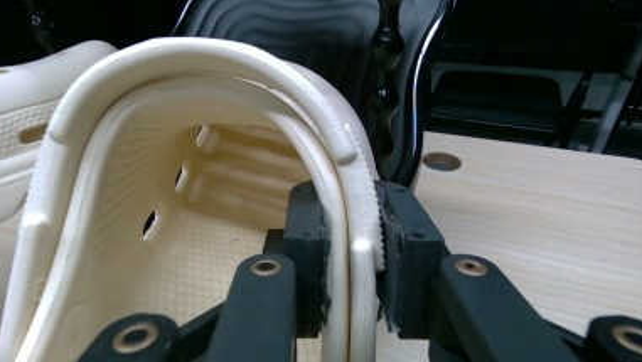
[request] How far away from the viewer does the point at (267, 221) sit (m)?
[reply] 0.195
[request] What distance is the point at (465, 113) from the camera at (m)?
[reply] 1.144
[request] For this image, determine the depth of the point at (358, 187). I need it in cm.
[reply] 9.1
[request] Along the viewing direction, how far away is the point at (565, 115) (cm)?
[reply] 109.5
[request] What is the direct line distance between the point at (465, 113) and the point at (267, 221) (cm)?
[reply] 108.8
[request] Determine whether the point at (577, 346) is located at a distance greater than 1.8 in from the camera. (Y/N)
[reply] Y
